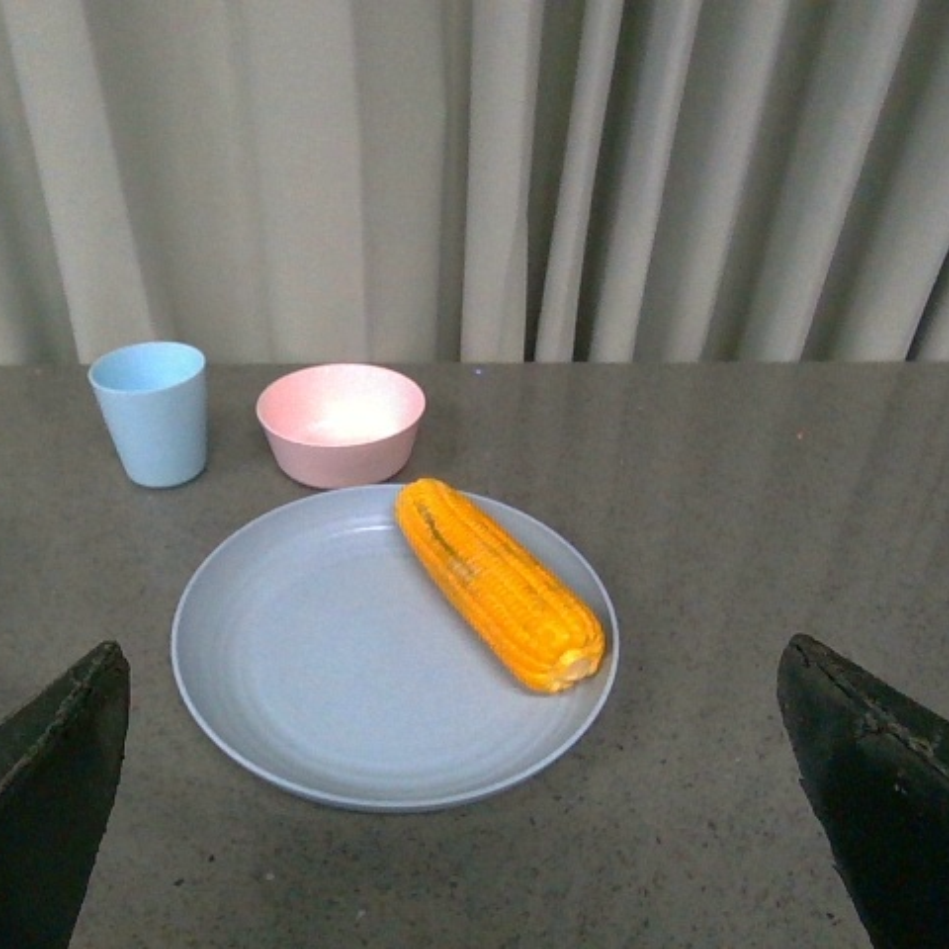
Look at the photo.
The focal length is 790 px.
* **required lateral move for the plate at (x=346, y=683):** left
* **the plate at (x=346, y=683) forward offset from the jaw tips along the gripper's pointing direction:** 21.8 centimeters
